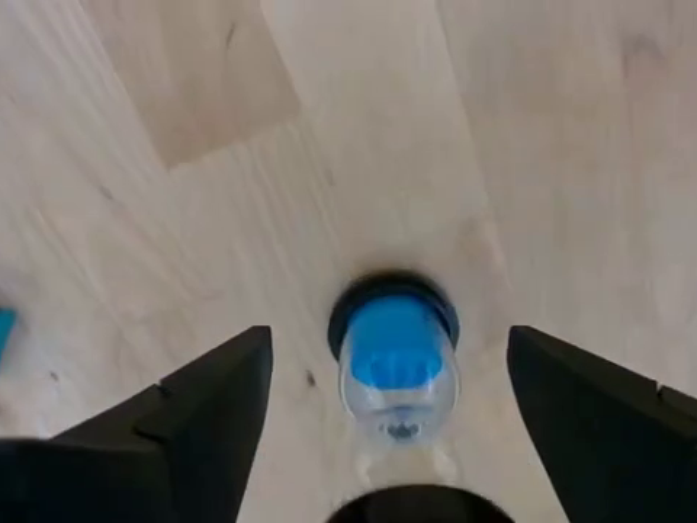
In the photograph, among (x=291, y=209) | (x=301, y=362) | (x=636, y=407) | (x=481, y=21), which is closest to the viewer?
(x=636, y=407)

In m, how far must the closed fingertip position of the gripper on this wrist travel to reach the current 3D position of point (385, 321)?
0.044

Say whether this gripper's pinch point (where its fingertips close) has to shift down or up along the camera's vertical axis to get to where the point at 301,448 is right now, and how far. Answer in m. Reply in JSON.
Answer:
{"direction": "down", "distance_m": 0.061}

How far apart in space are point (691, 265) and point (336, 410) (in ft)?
0.465

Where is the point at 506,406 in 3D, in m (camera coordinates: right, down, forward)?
(0.064, 0.059, 0.192)

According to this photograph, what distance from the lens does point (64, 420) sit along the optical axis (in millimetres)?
194

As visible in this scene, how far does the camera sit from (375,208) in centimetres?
15.6

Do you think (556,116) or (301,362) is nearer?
(556,116)

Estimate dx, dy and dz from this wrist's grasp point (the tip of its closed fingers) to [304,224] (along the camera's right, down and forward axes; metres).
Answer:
(-0.025, -0.031, 0.049)

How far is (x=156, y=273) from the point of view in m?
0.166

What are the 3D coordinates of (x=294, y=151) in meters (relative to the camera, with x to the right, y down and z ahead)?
(-0.017, -0.034, 0.148)

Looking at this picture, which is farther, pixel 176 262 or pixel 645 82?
pixel 176 262

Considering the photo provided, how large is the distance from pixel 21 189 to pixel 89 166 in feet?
0.084

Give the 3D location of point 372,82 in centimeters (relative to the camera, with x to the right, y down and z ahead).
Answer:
(0.7, -5.3, 14.0)

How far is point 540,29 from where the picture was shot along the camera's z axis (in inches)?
5.28

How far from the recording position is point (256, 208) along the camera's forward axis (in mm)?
156

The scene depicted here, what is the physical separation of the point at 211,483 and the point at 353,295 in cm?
10.1

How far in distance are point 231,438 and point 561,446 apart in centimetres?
5.9

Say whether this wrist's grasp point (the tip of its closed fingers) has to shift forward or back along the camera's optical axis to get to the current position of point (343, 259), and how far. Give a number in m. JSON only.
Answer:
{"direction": "forward", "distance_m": 0.055}

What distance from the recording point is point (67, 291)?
16.9 centimetres

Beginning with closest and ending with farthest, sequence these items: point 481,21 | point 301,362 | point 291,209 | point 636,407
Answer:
1. point 636,407
2. point 481,21
3. point 291,209
4. point 301,362

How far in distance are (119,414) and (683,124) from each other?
170 millimetres

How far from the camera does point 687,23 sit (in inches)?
5.26

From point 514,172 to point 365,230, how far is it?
2.03 inches

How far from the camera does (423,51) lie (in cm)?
13.6

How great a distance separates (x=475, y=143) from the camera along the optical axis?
0.147 meters
